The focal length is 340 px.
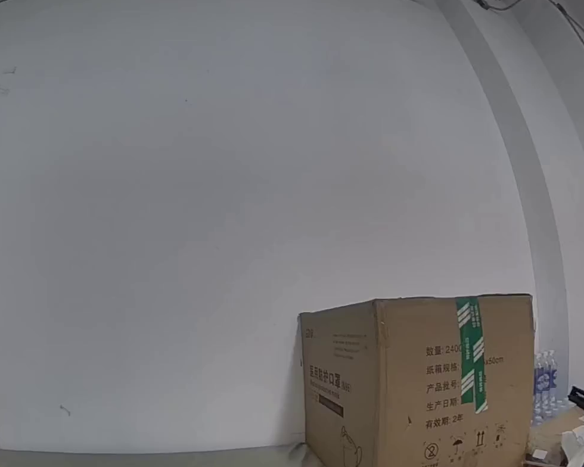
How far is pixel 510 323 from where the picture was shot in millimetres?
782

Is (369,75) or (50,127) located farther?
(369,75)

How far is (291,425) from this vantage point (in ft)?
3.726

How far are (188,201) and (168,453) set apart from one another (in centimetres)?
97.2

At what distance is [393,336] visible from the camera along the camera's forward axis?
2.242 feet

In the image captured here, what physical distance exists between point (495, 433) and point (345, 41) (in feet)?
6.361

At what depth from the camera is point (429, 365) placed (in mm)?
687

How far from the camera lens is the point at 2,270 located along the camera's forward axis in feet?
3.313

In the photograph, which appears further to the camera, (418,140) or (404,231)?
(418,140)

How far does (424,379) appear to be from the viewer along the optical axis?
67.5 cm

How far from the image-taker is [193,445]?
1.019 m

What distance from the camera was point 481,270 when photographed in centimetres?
159.1

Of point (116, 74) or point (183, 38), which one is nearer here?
point (116, 74)

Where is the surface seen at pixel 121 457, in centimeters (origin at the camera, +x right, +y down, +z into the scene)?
(-56.9, 75.9, 87.7)

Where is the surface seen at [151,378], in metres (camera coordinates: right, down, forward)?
(-0.496, 0.511, 1.055)

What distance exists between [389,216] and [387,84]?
0.791 metres

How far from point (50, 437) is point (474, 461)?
1.425m

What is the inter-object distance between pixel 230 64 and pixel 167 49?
0.324 metres

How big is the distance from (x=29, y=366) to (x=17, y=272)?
38.6cm

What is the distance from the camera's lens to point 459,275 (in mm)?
1536

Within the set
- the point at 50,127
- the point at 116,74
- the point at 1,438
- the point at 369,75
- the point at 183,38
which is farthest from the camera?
the point at 369,75

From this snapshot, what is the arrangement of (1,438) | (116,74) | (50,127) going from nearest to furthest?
(1,438), (50,127), (116,74)

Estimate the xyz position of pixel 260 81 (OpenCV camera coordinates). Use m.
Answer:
(-0.119, -0.730, 1.551)
